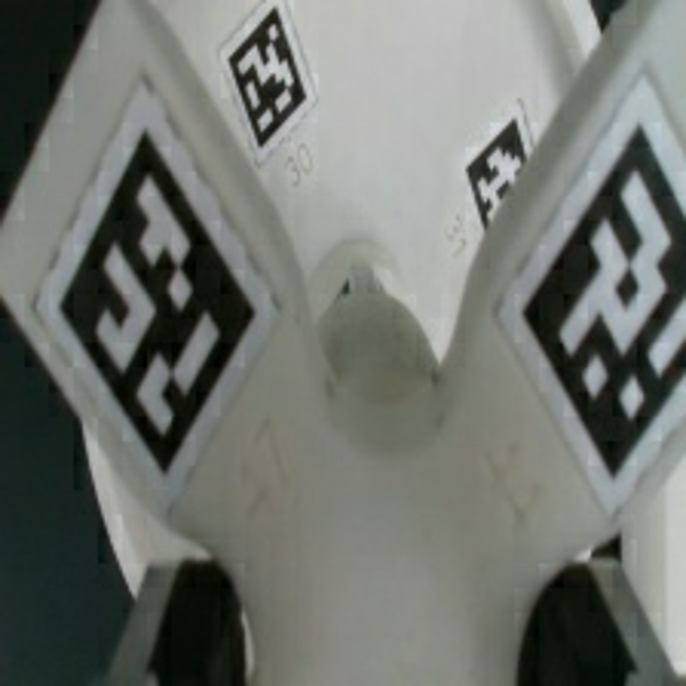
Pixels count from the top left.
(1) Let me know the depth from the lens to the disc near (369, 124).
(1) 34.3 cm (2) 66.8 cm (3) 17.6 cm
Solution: 3
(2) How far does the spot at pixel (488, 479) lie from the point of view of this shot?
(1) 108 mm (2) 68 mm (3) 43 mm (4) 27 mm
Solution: 2
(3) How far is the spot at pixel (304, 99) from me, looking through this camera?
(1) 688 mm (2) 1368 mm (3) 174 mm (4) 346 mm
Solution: 3
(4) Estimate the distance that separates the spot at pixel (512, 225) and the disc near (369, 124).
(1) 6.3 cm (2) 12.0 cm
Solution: 2
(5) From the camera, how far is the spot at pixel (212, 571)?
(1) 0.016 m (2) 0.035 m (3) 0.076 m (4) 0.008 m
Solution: 3
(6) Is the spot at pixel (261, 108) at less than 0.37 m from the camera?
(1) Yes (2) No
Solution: 1
